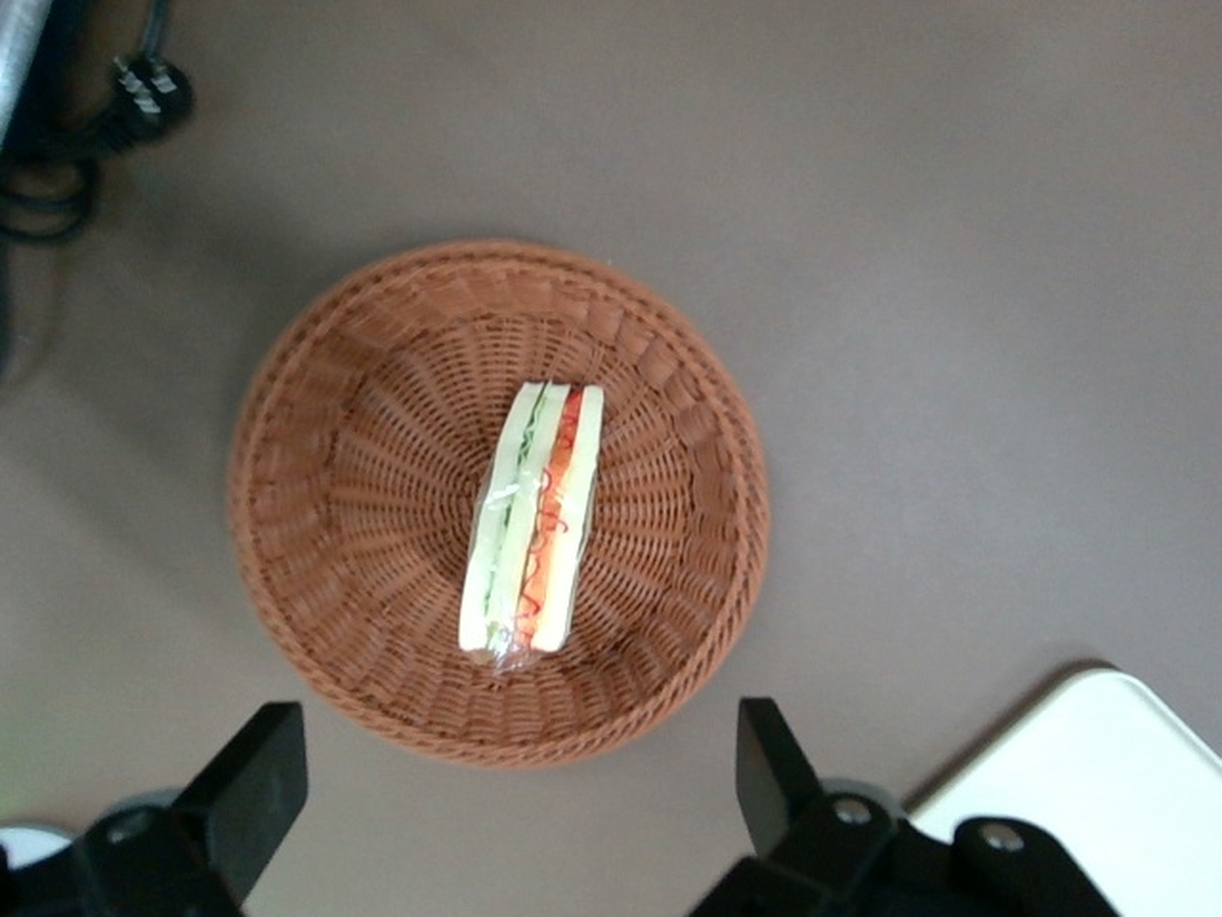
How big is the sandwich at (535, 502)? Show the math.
True size ≈ 15.5 cm
Edges: (503, 672), (558, 385)
Size in pixels = √((558 - 503)² + (672 - 385)²) = 292 px
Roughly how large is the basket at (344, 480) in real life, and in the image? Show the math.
True size ≈ 29.4 cm
Edges: (230, 504), (766, 504)
Size in pixels = 766 - 230 = 536 px
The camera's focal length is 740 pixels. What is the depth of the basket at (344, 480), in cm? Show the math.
Distance = focal length · true size / size in pixels = 740 · 29.4 / 536 = 40.6 cm
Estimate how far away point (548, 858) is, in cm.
49.9
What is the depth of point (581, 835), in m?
0.495
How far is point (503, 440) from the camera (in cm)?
38.6
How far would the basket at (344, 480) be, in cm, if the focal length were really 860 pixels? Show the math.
Distance = focal length · true size / size in pixels = 860 · 29.4 / 536 = 47.2 cm
